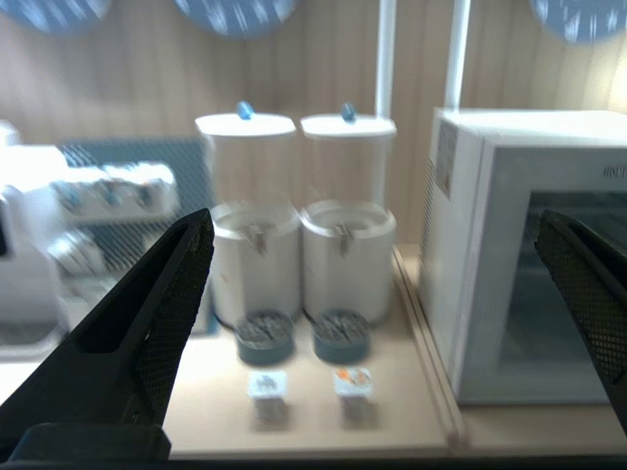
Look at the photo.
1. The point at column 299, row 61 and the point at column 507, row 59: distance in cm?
The distance separating the point at column 299, row 61 and the point at column 507, row 59 is roughly 43.1 cm.
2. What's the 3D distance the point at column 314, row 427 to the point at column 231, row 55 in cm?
Between the point at column 314, row 427 and the point at column 231, row 55, the distance is 72.2 cm.
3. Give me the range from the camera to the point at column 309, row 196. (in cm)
Along the camera's viewing axis, the point at column 309, row 196 is 85.4 cm out.
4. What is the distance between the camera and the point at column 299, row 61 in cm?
From the lens, the point at column 299, row 61 is about 86.3 cm away.
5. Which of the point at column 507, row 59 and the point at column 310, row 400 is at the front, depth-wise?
Measured from the camera, the closer of the point at column 507, row 59 and the point at column 310, row 400 is the point at column 310, row 400.
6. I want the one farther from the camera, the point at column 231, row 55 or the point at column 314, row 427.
Of the point at column 231, row 55 and the point at column 314, row 427, the one with the larger depth is the point at column 231, row 55.
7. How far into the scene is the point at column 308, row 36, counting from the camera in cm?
From the viewpoint of this photo, the point at column 308, row 36 is 84.7 cm away.
